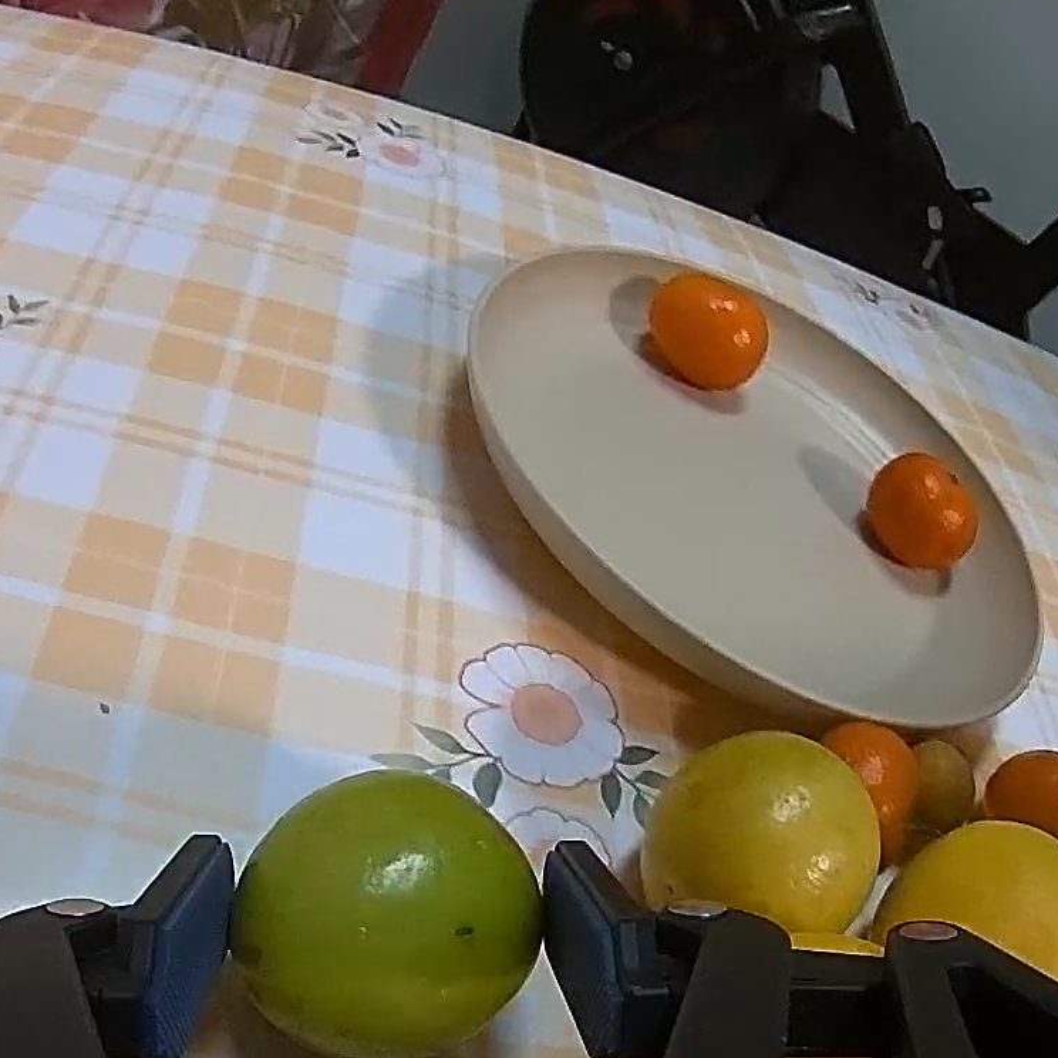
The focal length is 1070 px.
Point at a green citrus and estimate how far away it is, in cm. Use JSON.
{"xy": [387, 936], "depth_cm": 13.5}
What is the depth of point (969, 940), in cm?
9.0
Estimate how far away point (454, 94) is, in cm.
150.8
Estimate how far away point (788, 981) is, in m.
0.09
